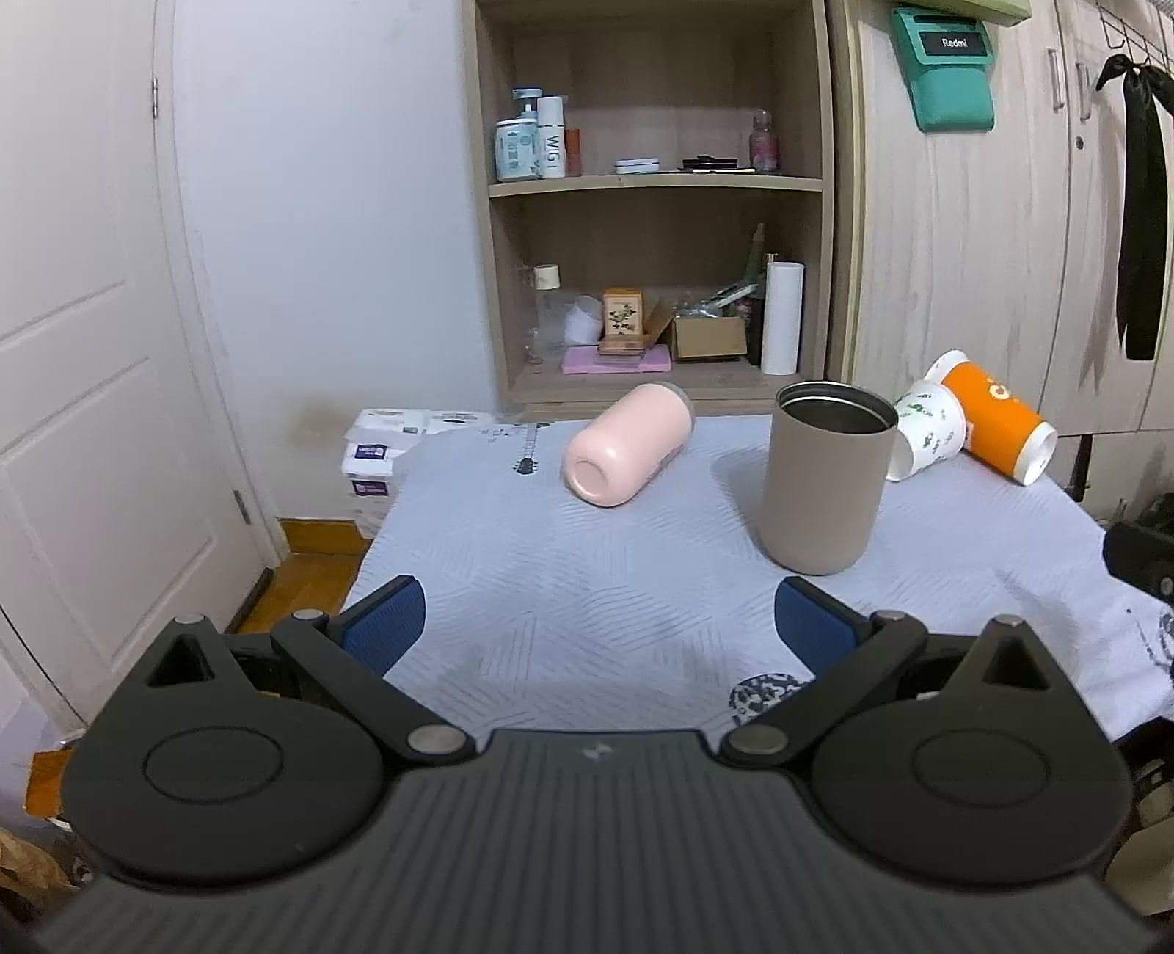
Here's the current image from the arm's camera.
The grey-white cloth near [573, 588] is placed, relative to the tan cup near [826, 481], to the left in this shot.
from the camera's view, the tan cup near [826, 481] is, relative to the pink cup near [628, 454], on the right.
